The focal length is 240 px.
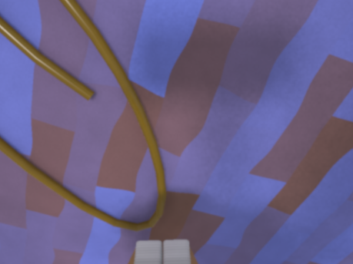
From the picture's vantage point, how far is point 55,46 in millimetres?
101

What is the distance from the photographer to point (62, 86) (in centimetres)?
11.0

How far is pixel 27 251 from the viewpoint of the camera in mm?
174

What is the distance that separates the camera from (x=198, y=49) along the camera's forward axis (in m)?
0.102

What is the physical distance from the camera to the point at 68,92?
0.365 ft

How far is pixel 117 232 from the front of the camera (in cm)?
16.3

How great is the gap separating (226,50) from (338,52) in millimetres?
47

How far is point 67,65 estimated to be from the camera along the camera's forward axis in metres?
0.105

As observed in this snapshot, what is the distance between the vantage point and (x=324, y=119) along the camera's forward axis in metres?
0.121

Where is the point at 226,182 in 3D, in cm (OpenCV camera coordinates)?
(2.9, 2.9, 14.1)

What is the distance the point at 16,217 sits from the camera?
0.507 feet

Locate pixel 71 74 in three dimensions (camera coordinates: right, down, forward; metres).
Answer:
(-0.048, -0.026, 0.107)

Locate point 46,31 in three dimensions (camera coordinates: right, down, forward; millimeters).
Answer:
(-54, -42, 97)
